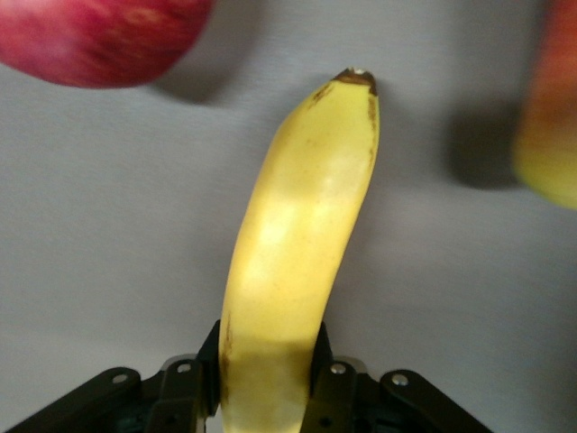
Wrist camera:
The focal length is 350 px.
- Please tell me the depth of the apple at 99,37 as seen from the camera.
A: 0.089m
B: 0.053m
- A
- The banana at 301,243 is how far from the camera?
A: 0.113m
B: 0.037m
C: 0.065m
- A
- Camera distance of the mango at 549,136?
A: 0.166m
B: 0.097m
- B
- Find the depth of point 98,282.
A: 0.180m
B: 0.253m
C: 0.356m
- A
- distance from camera to point 114,417?
A: 0.049m
B: 0.103m
- B
- From this vantage point, how far off is point 496,286?
A: 0.051m
B: 0.149m
C: 0.087m
D: 0.030m
- B
- closer one? point 42,100 / point 278,218
A: point 42,100
B: point 278,218
- B
- the depth at point 504,308?
A: 0.151m
B: 0.219m
- A
